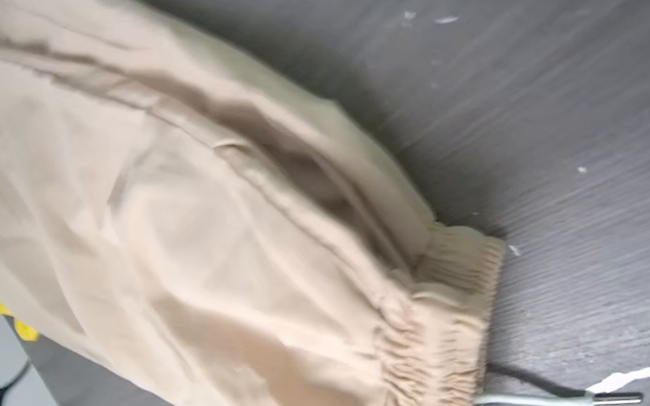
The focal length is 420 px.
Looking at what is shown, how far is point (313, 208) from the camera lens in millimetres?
195

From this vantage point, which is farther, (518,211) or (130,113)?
(130,113)

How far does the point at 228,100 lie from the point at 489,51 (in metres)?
0.135

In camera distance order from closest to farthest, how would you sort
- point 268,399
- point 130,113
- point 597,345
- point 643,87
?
point 643,87
point 597,345
point 268,399
point 130,113

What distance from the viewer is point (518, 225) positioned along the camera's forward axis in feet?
0.602

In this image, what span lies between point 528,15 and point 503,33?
0.011m

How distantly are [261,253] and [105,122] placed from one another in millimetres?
161

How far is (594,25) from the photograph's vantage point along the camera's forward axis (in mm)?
154

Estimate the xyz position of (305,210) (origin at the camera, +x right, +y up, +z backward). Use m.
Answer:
(-0.008, -0.005, -0.196)

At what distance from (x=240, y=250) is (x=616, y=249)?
0.174 meters

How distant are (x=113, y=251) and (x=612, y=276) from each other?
12.57 inches

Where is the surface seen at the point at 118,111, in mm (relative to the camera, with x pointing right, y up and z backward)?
(-129, 52, -293)

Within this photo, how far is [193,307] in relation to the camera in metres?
0.260

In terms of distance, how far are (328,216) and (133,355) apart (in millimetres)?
235

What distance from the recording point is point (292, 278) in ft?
0.664

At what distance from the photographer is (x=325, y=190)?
0.209m

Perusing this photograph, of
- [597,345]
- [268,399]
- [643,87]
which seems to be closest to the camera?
[643,87]

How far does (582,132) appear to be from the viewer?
0.161m

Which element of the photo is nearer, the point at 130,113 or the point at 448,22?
the point at 448,22

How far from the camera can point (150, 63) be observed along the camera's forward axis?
28.6cm

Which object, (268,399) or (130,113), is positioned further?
(130,113)

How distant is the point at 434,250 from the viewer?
0.194 metres

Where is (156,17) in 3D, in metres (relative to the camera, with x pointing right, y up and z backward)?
(-0.096, 0.099, -0.275)
